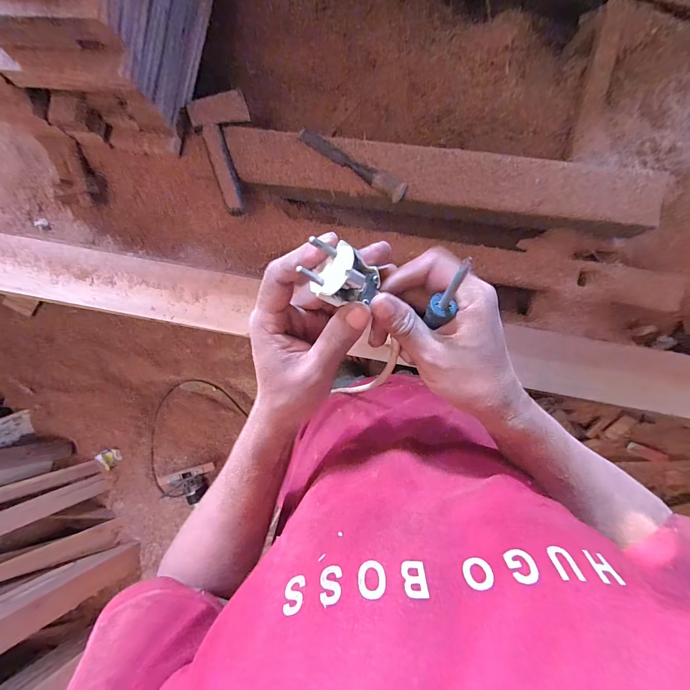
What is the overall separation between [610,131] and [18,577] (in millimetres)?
2392

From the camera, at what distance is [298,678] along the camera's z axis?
0.140 m

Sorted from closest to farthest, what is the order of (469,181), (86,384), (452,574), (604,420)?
(452,574)
(469,181)
(604,420)
(86,384)

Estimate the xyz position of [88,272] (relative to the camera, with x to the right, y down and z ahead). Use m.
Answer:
(-0.518, -0.147, 0.680)

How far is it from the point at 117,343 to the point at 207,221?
104.2 cm

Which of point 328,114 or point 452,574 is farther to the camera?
point 328,114

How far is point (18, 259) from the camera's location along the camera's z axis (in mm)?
697

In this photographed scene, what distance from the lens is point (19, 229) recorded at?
793 millimetres

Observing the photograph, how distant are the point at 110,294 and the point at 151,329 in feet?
3.215

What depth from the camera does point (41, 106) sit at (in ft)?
2.098

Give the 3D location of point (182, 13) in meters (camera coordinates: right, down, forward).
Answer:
(-0.314, -0.642, 0.654)

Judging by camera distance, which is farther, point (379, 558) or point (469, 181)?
point (469, 181)

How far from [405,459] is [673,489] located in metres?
1.630

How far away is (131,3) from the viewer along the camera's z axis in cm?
53.9

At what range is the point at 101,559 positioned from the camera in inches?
57.25

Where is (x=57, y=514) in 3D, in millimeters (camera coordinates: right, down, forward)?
(-1167, 690, 1372)

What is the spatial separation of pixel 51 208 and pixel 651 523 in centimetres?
118.8

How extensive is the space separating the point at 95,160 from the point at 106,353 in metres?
1.032

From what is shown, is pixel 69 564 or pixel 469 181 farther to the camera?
pixel 69 564

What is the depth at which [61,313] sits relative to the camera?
146.6cm

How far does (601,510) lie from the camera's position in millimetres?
264

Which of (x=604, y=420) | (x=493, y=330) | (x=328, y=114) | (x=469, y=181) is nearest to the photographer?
(x=493, y=330)

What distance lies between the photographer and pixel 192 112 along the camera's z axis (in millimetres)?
694
